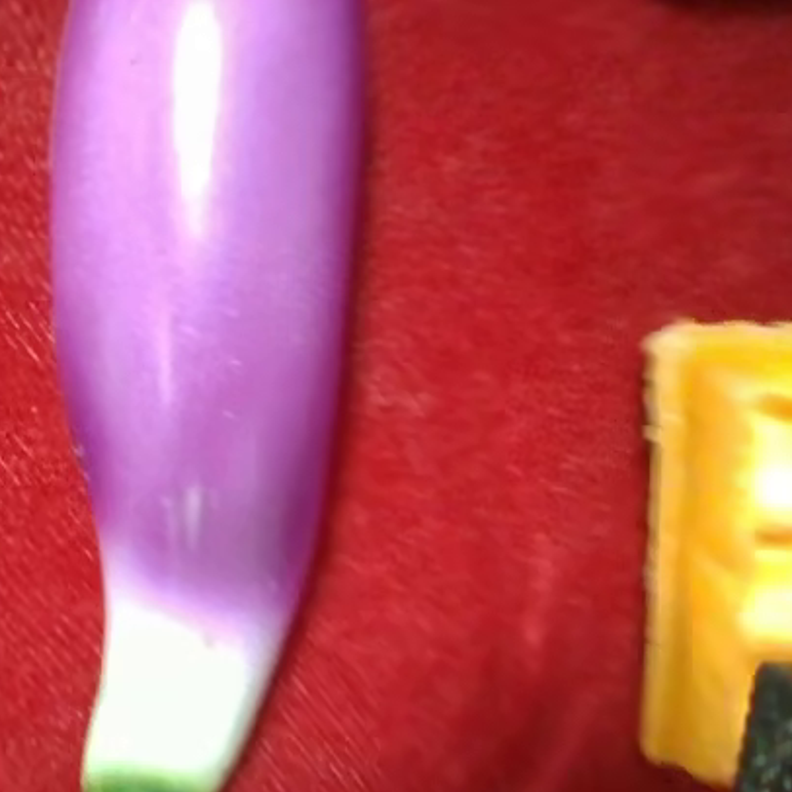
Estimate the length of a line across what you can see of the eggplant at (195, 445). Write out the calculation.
Physical size ≈ 4.4 cm
Opposite edges: (77, 445), (332, 445)
Size in the image = 332 - 77 = 255 px
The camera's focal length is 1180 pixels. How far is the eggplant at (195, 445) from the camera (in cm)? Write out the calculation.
Depth = focal length * physical size / size in the image = 1180 * 4.4 / 255 = 20.4 cm
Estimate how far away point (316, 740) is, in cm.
25.0
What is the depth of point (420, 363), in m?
0.230
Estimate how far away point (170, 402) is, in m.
0.189
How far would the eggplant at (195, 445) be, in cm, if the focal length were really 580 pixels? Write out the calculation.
Depth = focal length * physical size / size in the image = 580 * 4.4 / 255 = 10.0 cm
